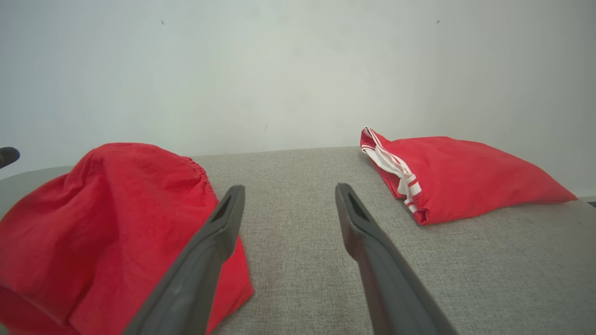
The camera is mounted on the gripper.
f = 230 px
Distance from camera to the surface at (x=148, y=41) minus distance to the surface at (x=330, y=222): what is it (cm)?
That's about 22.9 cm.
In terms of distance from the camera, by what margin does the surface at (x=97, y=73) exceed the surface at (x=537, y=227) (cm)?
The surface at (x=97, y=73) sits 28.3 cm further back.
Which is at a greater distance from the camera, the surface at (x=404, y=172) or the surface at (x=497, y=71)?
I'd go with the surface at (x=497, y=71).
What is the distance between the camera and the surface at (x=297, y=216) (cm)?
Depth: 24.7 cm.
